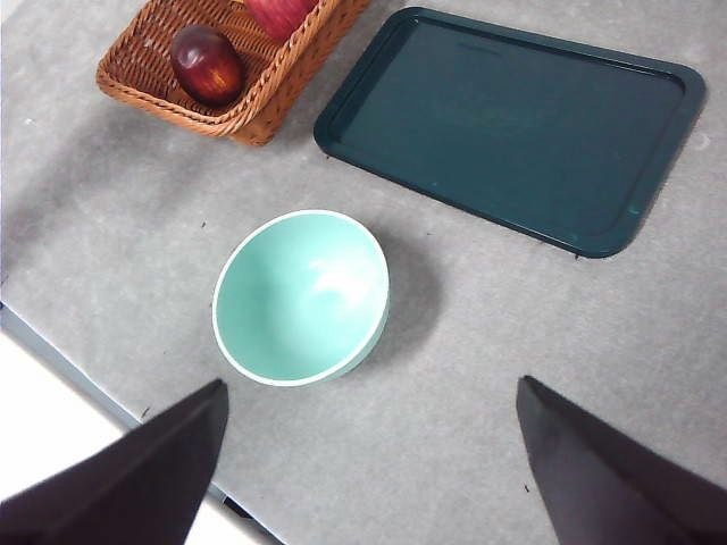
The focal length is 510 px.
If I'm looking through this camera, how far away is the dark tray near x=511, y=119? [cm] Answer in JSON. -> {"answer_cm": 39.6}
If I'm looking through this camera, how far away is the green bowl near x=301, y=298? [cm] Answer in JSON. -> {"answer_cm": 38.2}
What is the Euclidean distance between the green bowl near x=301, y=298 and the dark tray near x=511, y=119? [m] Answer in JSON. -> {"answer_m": 0.211}
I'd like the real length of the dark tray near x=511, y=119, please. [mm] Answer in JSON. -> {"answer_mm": 271}
